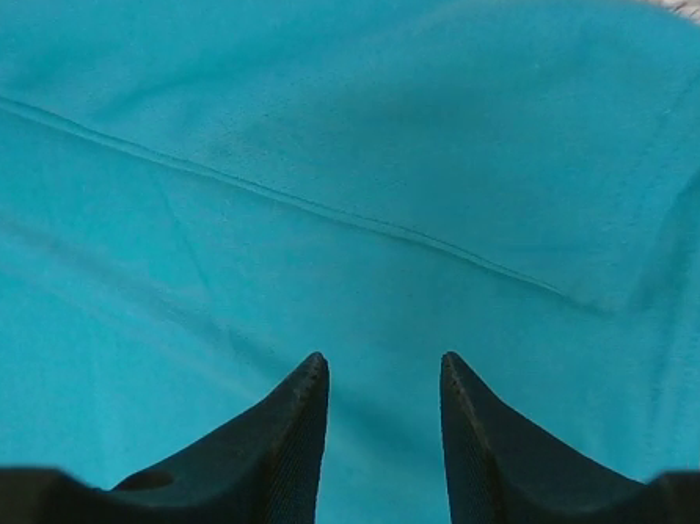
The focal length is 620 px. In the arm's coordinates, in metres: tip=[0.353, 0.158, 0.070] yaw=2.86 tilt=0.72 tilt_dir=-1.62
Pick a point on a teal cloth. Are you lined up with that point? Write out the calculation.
Teal cloth: pixel (196, 154)
Spot straight below the gripper: (417, 317)
Error right in the picture ≈ -0.072 m
Error up in the picture ≈ 0.052 m
Picture right, in the arm's axes = (cos(yaw), sin(yaw)) = (cos(2.86), sin(2.86)) = (-0.961, 0.278)
Picture up, in the arm's axes = (-sin(yaw), cos(yaw)) = (-0.278, -0.961)
Move = error right × picture right + error up × picture up = -0.072 × (-0.961, 0.278) + 0.052 × (-0.278, -0.961) = (0.055, -0.070) m
New position = tip + move = (0.353, 0.158) + (0.055, -0.070) = (0.408, 0.088) m
Distance to move = √(0.055² + (-0.070)²) = 0.089 m
Lined up (within 0.02 m)? 0.089 ≥ 0.02, so no
